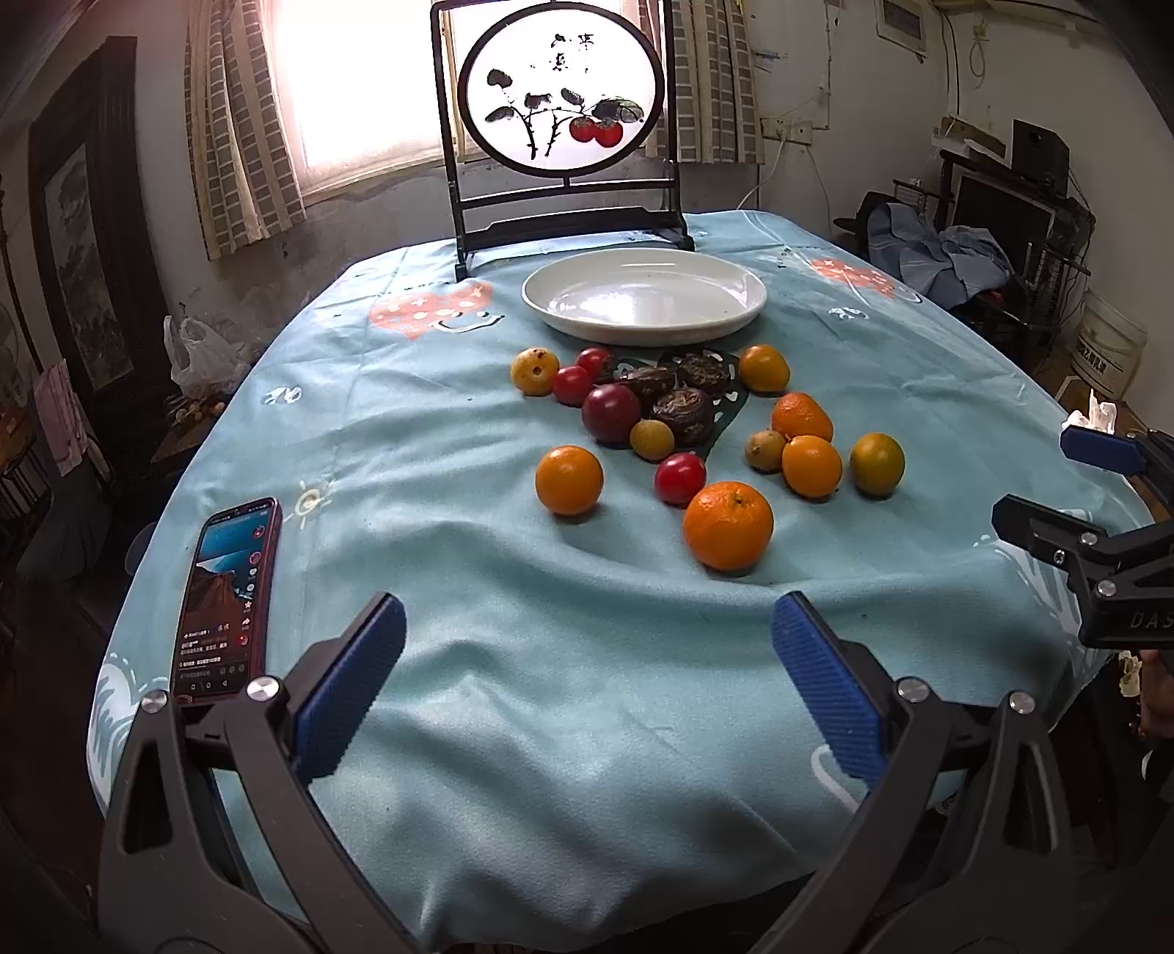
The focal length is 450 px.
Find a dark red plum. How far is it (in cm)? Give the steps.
Position in the image: (611, 413)
Edges: (584, 400), (634, 425)
Apparent size = √((634 − 584)² + (425 − 400)²) = 56 px
Actual size ≈ 3.6 cm
Distance = focal length × actual size / apparent size = 450 × 3.6 / 56 = 28.9 cm
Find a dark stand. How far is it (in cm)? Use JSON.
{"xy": [562, 118], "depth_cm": 52.3}
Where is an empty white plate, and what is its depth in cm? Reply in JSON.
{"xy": [644, 296], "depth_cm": 47.9}
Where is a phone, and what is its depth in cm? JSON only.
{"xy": [228, 599], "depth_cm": 20.6}
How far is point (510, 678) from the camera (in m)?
0.18
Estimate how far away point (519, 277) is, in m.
0.55
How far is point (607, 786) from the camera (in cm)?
12.7
